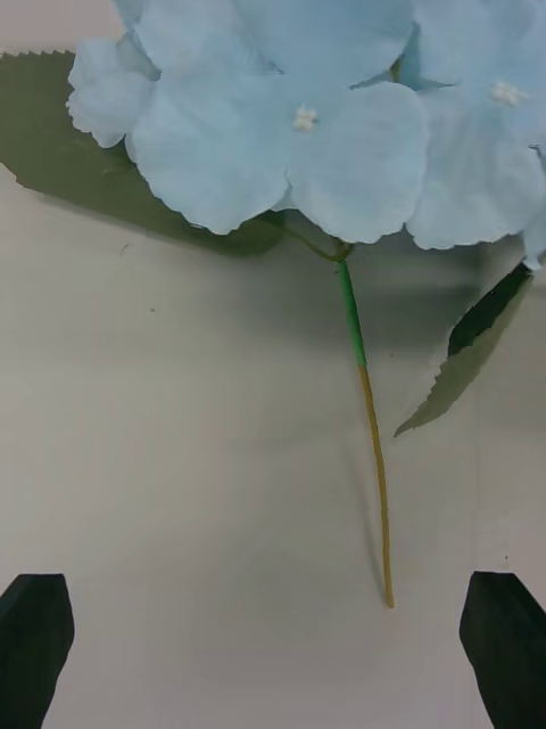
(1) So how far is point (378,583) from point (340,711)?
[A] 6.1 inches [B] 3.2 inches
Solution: B
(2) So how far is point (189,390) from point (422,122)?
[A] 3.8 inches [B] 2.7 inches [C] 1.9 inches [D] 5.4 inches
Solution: D
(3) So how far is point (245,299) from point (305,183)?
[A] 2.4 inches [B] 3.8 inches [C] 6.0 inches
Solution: B
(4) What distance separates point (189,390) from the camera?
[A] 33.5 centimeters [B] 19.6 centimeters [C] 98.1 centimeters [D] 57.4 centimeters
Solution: B
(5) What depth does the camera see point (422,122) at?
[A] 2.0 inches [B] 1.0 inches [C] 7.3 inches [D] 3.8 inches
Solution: D
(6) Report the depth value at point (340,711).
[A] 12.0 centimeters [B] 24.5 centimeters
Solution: B
